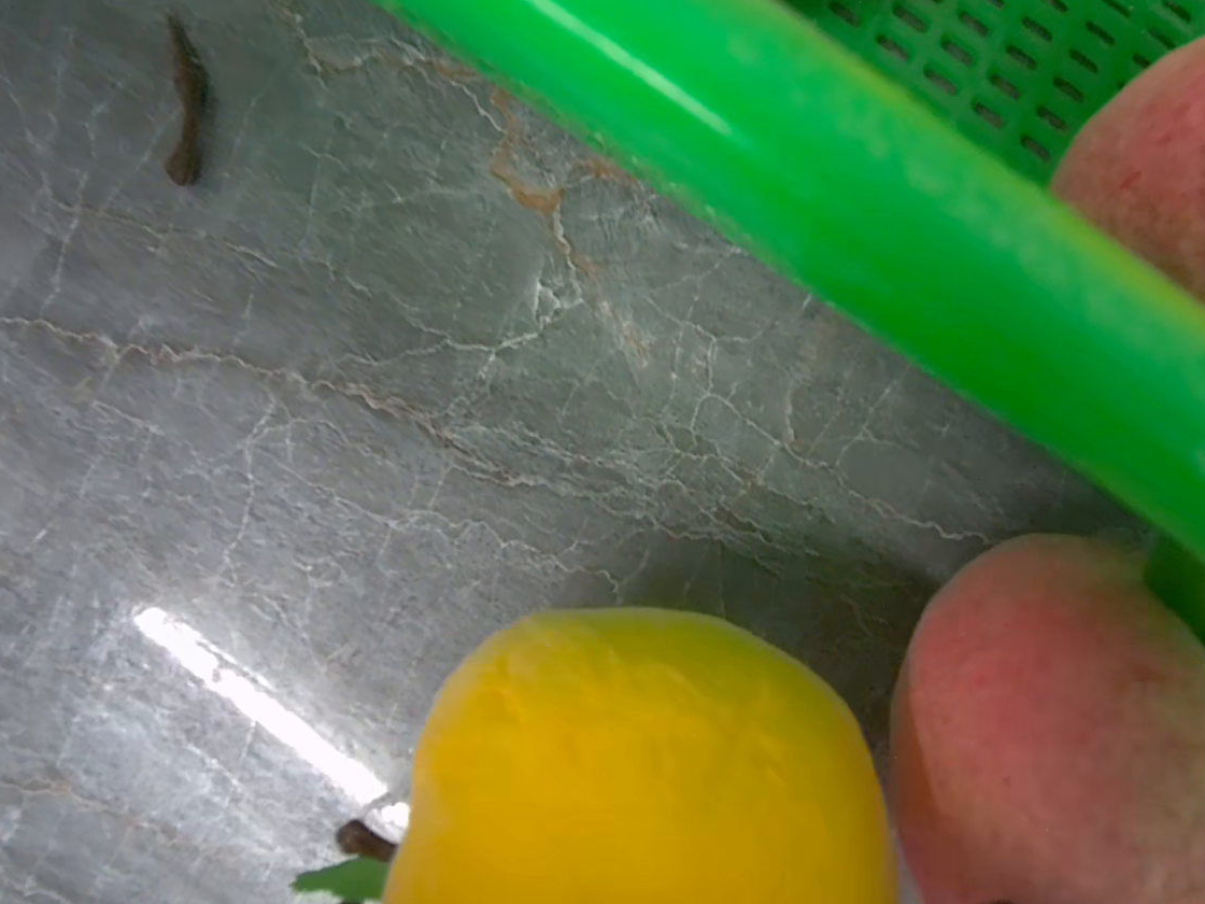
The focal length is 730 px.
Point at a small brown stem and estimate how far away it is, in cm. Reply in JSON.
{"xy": [193, 107], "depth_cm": 14.5}
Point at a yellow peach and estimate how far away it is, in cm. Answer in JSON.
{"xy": [635, 889], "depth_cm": 8.7}
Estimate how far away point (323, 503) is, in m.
0.149
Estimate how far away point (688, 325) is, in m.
0.153
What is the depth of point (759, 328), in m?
0.154
